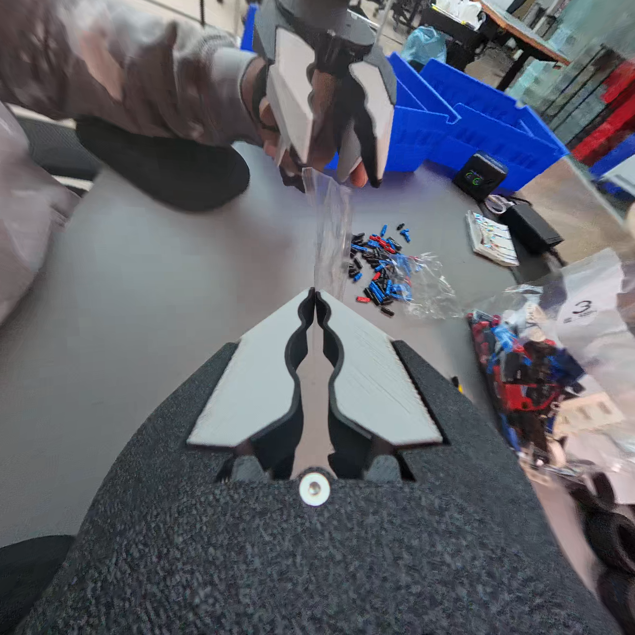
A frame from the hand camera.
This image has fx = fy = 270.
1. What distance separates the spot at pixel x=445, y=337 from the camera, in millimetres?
about 321 mm
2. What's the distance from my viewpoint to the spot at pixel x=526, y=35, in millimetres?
about 2181 mm
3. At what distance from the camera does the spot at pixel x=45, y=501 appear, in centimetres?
about 15.6 cm
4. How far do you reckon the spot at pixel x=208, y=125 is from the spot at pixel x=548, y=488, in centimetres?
about 50.3 cm
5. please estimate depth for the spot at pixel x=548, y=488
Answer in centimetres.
about 26.1 cm
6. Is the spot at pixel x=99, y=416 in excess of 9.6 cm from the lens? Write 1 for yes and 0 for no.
1
